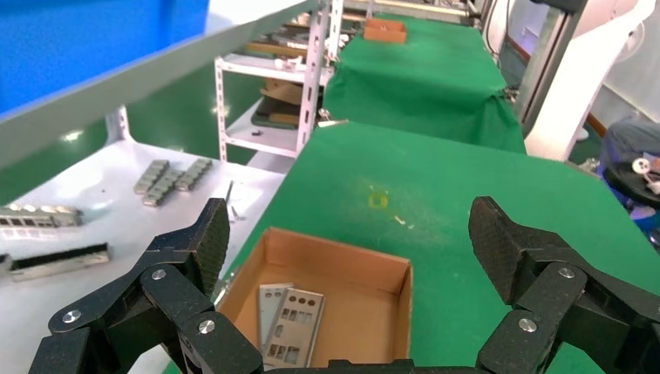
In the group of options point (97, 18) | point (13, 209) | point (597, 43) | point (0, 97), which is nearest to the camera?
point (0, 97)

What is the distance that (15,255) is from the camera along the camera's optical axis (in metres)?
0.580

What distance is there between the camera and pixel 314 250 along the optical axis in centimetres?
46.4

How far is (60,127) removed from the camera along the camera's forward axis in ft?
0.623

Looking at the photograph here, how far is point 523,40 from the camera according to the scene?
4.431 m

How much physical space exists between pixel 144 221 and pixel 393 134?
540 mm

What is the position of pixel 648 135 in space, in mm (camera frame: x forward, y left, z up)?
(1759, -1462, 237)

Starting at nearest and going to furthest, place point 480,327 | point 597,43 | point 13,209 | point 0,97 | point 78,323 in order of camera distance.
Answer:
point 78,323
point 0,97
point 480,327
point 13,209
point 597,43

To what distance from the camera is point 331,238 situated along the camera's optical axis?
0.539 m

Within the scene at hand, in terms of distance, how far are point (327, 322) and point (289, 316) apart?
0.145 feet

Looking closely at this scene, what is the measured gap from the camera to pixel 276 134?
1.735 metres

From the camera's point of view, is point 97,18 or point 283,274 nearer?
point 97,18

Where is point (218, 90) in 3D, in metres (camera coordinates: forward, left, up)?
(1.542, 0.459, 0.397)

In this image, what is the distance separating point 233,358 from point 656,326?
3.81 inches

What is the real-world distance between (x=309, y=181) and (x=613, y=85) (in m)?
3.339

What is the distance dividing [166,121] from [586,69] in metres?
2.191

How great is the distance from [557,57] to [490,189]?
1.245 m

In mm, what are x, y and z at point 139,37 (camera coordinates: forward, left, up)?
(229, 117, 92)

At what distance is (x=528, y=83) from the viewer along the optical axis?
5.777 ft

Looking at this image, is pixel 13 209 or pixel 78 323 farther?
pixel 13 209

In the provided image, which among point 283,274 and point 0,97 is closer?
point 0,97

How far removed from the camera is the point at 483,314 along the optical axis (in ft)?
1.505

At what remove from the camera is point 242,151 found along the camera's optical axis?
2.101 metres
